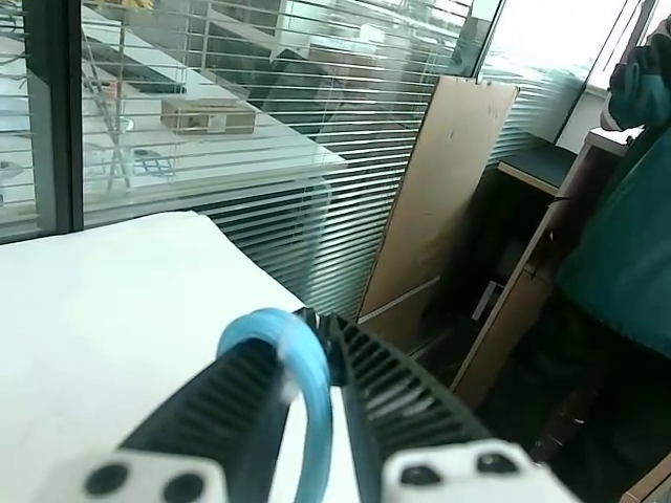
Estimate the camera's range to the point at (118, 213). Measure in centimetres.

72 centimetres.

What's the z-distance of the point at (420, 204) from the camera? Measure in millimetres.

1270 millimetres.

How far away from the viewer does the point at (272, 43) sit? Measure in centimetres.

72 centimetres.

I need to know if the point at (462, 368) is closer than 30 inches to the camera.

No.

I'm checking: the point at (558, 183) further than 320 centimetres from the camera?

No.

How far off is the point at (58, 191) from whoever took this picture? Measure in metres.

0.62 metres.

